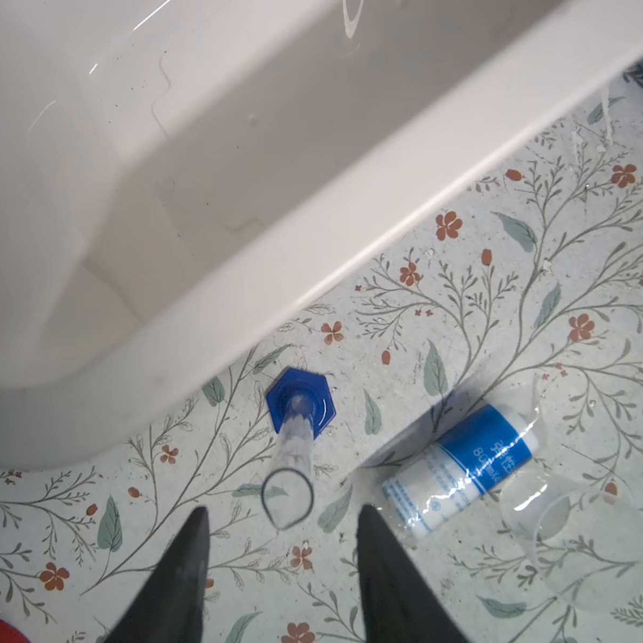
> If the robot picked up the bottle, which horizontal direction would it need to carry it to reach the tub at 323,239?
Left.
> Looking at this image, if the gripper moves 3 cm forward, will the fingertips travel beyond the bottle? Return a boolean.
False
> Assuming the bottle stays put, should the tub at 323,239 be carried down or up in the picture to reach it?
Down.
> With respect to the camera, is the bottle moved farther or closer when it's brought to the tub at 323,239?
Closer.
